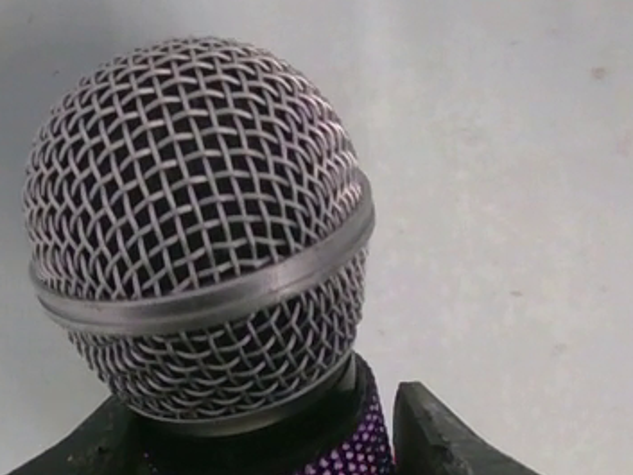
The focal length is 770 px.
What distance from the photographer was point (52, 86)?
6.09 inches

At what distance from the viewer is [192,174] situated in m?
0.094

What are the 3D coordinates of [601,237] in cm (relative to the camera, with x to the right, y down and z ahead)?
(6.7, 0.0, 18.5)

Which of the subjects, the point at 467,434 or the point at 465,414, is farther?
the point at 465,414

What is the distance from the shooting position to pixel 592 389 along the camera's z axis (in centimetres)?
19.3

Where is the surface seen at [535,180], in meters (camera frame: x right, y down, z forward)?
(0.050, -0.013, 0.179)

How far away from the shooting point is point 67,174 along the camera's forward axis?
0.319 feet

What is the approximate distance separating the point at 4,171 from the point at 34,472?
3.15 inches

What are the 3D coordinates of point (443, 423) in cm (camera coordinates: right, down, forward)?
(1.9, 2.9, 11.6)

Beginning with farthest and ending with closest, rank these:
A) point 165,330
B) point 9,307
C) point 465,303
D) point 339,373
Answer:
point 465,303
point 9,307
point 339,373
point 165,330

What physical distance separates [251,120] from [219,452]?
4.8 centimetres

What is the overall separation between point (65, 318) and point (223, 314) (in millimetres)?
22

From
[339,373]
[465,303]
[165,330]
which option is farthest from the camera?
[465,303]

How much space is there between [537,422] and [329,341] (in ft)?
0.350

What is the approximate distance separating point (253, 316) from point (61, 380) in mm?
88

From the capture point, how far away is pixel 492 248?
0.180 metres

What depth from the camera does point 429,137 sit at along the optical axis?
0.172 meters

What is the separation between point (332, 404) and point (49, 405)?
8.2 centimetres

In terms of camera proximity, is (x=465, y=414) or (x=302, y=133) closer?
(x=302, y=133)

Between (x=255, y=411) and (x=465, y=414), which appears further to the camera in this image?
(x=465, y=414)

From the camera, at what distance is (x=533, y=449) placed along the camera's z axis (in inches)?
7.61

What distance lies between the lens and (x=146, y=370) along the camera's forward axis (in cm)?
10.0

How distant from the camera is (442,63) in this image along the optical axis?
169 millimetres
